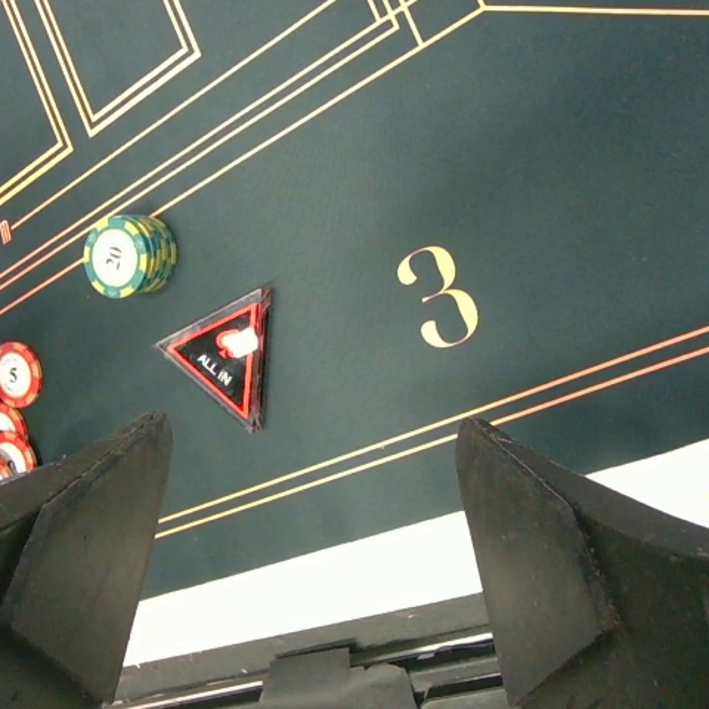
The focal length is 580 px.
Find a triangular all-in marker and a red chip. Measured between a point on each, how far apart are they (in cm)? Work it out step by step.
Triangular all-in marker: at (217, 350), depth ≈ 29.0 cm
Red chip: at (14, 368), depth ≈ 34.7 cm
Difference in the image plane ≈ 13.4 cm
Depth difference = 34.7 - 29.0 = 5.7 cm
Distance = √(difference in the image plane² + depth difference²) = √(13.4² + 5.7²) = 14.6 cm
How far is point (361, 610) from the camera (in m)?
0.287
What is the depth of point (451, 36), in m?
0.237
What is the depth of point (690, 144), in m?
0.211
